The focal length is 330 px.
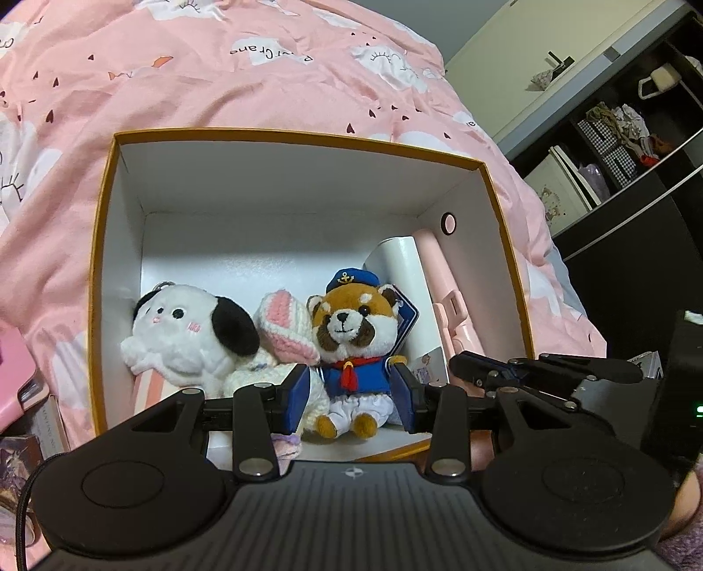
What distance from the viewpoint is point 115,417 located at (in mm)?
140

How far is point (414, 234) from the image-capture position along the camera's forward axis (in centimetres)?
33.8

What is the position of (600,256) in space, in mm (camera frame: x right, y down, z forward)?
(1376, -210, 1448)

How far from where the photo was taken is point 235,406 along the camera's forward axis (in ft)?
0.292

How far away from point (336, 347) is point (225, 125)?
244mm

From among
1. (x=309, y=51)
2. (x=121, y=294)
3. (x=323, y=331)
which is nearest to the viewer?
(x=121, y=294)

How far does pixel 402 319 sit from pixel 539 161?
2.119 metres

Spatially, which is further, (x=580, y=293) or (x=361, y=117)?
(x=580, y=293)

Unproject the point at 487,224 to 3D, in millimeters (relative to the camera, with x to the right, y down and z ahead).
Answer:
(116, -61, 267)

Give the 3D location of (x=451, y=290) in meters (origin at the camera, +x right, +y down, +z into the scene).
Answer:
(0.091, -0.004, 0.296)

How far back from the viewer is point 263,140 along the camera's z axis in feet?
0.646

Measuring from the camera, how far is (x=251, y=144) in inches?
7.76

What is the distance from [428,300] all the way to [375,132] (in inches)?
9.44

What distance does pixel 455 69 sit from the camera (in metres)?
1.983

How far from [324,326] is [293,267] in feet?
0.250

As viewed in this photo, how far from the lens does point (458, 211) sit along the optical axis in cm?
30.1

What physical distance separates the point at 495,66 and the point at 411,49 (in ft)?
4.412

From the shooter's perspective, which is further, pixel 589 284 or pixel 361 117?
pixel 589 284

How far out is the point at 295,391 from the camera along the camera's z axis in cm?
11.4

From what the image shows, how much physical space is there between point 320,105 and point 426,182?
0.169 m

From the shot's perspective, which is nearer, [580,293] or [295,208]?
[295,208]

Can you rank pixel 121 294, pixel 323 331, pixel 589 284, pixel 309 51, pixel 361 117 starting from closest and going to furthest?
pixel 121 294
pixel 323 331
pixel 361 117
pixel 309 51
pixel 589 284

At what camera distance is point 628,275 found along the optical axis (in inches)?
51.75
